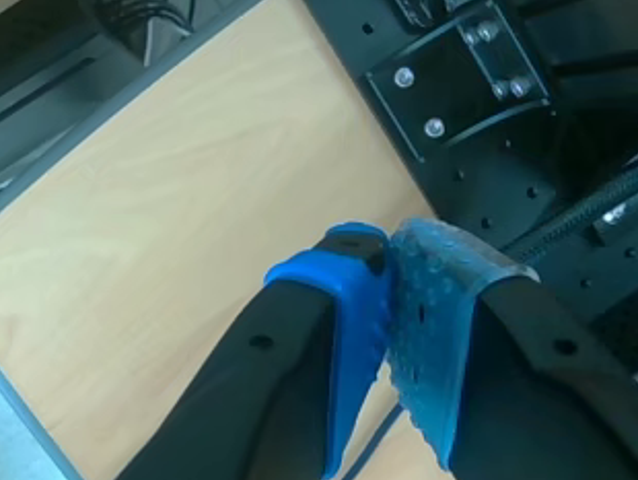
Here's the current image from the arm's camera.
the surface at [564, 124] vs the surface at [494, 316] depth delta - 311 mm.
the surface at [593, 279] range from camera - 444 mm.
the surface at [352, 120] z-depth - 424 mm.
